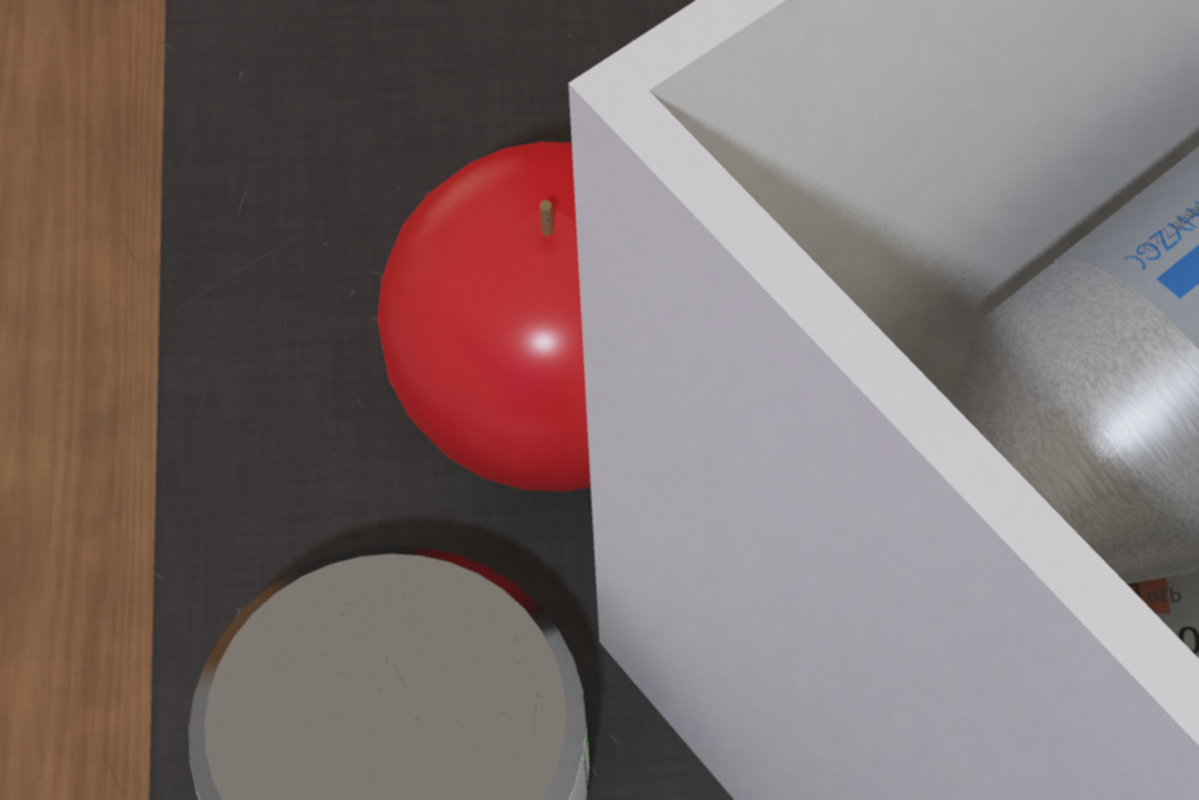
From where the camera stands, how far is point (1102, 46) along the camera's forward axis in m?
0.555

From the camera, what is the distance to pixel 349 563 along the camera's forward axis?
0.613 meters

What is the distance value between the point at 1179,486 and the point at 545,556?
0.541 feet

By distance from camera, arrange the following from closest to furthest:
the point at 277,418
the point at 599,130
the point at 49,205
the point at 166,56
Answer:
the point at 599,130, the point at 277,418, the point at 166,56, the point at 49,205

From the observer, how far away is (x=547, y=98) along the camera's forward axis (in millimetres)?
714

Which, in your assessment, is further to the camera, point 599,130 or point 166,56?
point 166,56

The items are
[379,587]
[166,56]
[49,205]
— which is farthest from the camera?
[49,205]

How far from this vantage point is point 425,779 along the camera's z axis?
1.930 feet

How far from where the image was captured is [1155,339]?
54.9 centimetres

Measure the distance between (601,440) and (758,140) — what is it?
86mm

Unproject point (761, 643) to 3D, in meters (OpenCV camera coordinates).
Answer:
(0.031, 0.047, 0.537)

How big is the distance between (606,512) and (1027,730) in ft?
0.488

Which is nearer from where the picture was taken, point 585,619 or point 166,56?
point 585,619

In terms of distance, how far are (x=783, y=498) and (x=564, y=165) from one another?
6.43 inches

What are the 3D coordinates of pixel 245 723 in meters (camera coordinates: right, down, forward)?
(-0.075, 0.069, 0.595)

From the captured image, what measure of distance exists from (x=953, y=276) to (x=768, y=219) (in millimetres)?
165

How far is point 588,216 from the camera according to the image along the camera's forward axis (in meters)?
0.477

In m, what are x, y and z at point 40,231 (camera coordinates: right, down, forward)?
(-0.344, -0.104, 1.725)

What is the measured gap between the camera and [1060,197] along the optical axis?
1.968ft

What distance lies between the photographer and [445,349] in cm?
60.9

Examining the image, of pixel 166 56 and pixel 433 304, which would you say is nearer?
pixel 433 304

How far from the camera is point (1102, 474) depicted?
548mm

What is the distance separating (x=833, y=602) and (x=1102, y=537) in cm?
8.8
